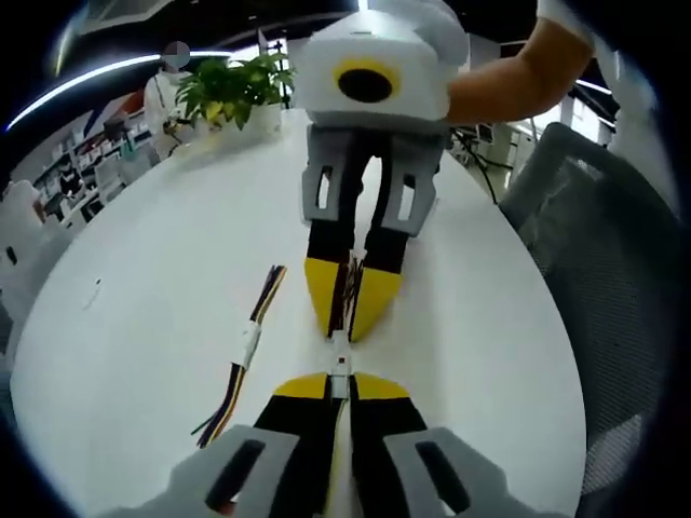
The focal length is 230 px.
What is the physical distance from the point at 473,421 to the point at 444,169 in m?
0.392

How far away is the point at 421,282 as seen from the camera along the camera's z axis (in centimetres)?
18.0

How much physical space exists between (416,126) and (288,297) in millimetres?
148

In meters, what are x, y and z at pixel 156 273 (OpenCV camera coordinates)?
(-0.225, 0.007, 0.204)

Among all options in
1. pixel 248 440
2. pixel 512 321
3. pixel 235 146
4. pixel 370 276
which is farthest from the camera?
pixel 235 146

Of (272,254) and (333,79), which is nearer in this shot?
(333,79)

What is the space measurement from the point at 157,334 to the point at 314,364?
151mm

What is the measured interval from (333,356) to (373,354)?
2.6 cm

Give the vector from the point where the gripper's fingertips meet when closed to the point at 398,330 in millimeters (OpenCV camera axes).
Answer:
(40, -7, 26)

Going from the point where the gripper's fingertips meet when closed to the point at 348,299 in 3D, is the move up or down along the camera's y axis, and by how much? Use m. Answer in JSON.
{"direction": "up", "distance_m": 0.028}

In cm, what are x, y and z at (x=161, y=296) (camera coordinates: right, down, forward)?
(-19.0, 3.0, 17.9)

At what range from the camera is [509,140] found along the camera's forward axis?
2270mm

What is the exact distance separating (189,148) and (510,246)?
0.785 meters

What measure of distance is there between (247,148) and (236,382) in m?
0.641

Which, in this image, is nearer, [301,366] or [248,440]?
[248,440]

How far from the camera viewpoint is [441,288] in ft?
0.569

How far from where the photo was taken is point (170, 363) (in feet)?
0.426

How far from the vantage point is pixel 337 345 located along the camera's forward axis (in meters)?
0.135

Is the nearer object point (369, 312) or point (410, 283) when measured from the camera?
point (369, 312)

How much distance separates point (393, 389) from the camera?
85 millimetres

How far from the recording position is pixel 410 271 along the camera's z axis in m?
0.188

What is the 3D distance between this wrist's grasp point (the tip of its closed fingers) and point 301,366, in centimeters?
3.0

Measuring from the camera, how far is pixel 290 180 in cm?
33.7

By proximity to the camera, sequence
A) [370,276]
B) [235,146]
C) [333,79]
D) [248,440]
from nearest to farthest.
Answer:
[248,440] < [333,79] < [370,276] < [235,146]

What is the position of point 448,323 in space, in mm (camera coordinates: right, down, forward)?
(76, 41, 151)

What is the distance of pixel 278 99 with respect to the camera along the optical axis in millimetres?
532

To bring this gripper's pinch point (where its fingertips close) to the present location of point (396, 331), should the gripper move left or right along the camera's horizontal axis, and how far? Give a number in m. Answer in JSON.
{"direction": "right", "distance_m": 0.039}
